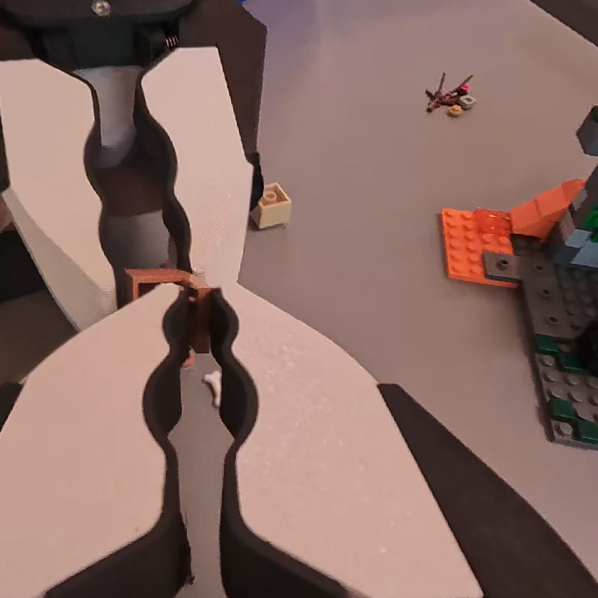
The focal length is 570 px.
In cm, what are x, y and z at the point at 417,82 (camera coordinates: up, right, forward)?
(14.4, 7.4, 41.5)

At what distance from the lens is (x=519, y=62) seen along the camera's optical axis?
1.489 feet

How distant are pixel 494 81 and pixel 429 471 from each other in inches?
15.78

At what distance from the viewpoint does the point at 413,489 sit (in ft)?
0.26

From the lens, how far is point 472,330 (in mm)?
268

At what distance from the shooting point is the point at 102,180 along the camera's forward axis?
21.3 centimetres

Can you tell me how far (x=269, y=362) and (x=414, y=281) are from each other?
0.19m

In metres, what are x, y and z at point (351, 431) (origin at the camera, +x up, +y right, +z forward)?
(-0.020, 0.007, 0.088)

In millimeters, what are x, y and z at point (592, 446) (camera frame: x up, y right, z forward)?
(-57, 106, 234)

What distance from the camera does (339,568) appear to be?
0.220 feet

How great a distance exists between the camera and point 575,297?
0.939ft

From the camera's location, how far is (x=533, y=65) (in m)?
0.45

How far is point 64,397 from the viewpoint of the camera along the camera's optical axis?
0.283ft

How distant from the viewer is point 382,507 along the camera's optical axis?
0.08m
